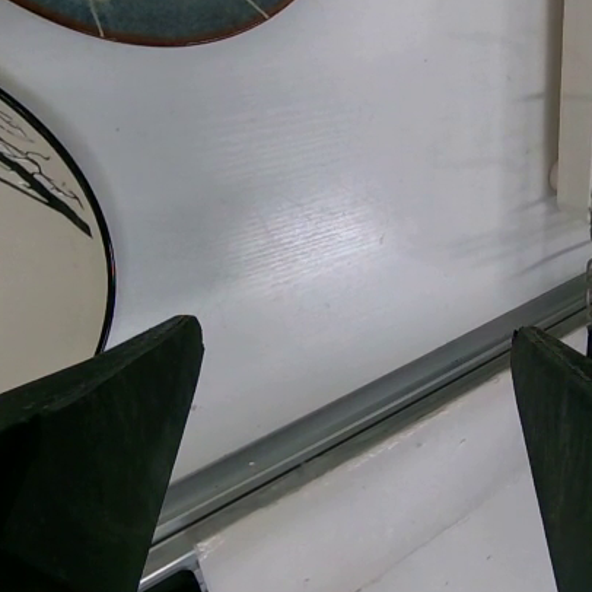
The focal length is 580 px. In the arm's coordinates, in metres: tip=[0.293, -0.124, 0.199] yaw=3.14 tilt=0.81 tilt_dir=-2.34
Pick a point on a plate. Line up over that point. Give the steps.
Plate: at (12, 270)
Where the gripper would land: (153, 203)
Error right in the picture ~ -0.067 m
Error up in the picture ~ -0.020 m
Picture right, in the arm's axes = (cos(yaw), sin(yaw)) = (cos(3.14), sin(3.14)) = (-1.000, 0.002)
Picture up, in the arm's axes = (-sin(yaw), cos(yaw)) = (-0.002, -1.000)
Move = error right * picture right + error up * picture up = -0.067 * (-1.000, 0.002) + (-0.020) * (-0.002, -1.000) = (0.067, 0.020) m
Goal = tip + move = (0.293, -0.124) + (0.067, 0.020) = (0.360, -0.104) m
Distance to move = sqrt(0.067**2 + 0.020**2) = 0.070 m
Lined up before moving (within 0.02 m)? 0.070 >= 0.02, so no
